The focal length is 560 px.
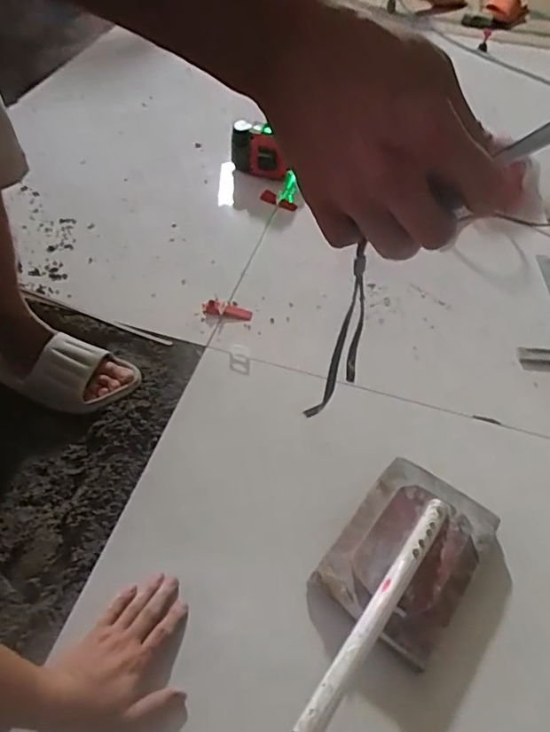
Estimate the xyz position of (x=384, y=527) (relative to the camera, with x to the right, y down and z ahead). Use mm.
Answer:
(136, 201, 701)

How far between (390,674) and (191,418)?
0.428 meters

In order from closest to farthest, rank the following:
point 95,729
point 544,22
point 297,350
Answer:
point 95,729 → point 297,350 → point 544,22

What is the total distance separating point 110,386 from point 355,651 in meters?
0.505

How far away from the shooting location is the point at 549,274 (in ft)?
3.705

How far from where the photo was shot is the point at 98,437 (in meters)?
0.804

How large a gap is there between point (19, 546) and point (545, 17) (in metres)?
2.513

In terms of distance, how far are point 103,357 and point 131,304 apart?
5.67 inches

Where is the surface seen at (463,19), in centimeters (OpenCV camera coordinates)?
(62.9, -115.6, 188.4)

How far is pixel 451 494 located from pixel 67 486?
0.518m

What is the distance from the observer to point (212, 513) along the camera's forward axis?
749 millimetres

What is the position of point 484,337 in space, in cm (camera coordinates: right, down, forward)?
(36.5, -5.0, 98.3)

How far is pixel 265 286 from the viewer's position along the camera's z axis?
3.383 ft

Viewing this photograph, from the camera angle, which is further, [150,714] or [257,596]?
[257,596]

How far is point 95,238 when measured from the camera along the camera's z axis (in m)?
1.064

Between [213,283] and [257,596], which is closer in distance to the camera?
[257,596]

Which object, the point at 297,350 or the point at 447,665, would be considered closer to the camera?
the point at 447,665

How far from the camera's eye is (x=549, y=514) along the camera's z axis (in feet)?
2.652

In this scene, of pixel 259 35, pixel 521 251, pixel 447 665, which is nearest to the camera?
pixel 259 35

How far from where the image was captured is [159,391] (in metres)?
0.870

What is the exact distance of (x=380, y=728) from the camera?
601 millimetres

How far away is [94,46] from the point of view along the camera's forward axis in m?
1.372

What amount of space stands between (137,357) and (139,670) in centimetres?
46.8
